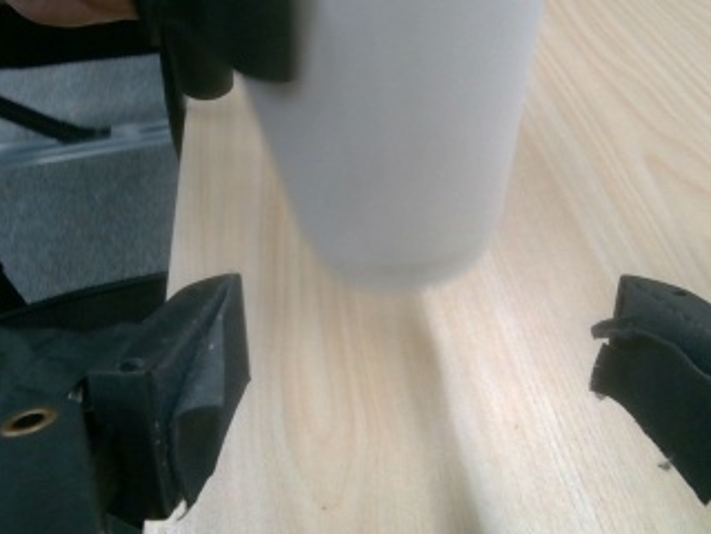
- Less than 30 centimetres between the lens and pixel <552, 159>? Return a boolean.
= true
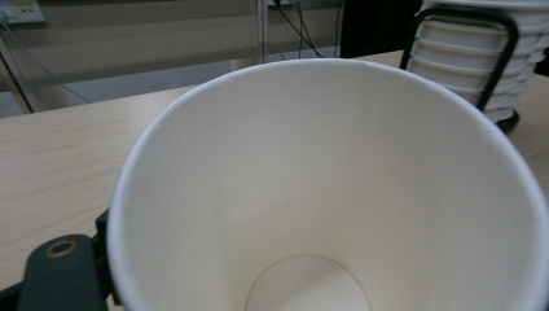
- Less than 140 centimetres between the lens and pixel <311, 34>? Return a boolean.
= false
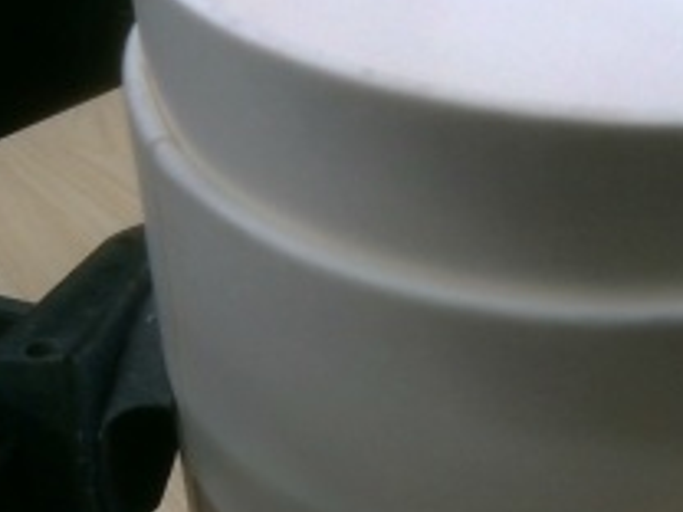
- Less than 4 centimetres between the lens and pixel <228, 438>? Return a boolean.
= false
